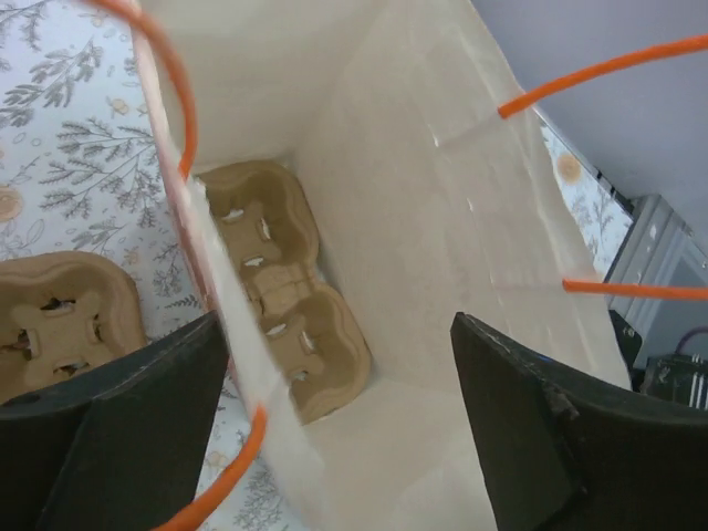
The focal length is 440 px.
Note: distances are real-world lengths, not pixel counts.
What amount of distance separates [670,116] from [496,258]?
43.9 centimetres

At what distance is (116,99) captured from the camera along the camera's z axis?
363mm

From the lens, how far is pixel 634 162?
0.574m

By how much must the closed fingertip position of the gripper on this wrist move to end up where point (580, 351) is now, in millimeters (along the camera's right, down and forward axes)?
(110, 20, 50)

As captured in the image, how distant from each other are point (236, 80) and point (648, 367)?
45.7 centimetres

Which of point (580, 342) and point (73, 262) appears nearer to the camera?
point (580, 342)

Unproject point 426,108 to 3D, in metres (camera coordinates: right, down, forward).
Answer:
(0.045, -0.088, 0.238)

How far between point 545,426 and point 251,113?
25.3 centimetres

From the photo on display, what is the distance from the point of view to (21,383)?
28.7 cm

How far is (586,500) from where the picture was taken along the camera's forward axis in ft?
0.227

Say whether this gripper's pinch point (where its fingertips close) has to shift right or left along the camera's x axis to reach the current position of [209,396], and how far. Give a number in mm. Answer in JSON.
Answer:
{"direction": "left", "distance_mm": 40}

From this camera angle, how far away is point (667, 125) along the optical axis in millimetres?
511

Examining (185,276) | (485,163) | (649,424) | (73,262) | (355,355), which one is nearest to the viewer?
(649,424)

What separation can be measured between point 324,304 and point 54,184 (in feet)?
0.768

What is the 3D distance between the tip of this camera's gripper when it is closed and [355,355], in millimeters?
198

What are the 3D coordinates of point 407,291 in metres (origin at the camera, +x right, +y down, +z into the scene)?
(0.043, 0.015, 0.299)

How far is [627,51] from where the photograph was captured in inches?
18.48

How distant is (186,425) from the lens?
0.111m

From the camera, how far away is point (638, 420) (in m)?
0.057

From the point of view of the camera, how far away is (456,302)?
26.4 centimetres

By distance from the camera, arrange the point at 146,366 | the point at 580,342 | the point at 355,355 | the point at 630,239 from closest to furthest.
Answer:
the point at 146,366
the point at 580,342
the point at 355,355
the point at 630,239

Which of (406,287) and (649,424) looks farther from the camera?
(406,287)

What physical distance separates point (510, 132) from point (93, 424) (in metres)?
0.204

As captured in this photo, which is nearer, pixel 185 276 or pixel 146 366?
pixel 146 366

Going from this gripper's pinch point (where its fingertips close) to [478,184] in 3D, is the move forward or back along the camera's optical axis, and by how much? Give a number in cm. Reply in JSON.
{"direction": "forward", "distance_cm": 8.0}

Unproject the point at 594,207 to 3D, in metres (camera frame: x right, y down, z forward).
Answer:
(0.320, -0.080, 0.553)

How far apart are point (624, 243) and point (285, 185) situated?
47.2 cm
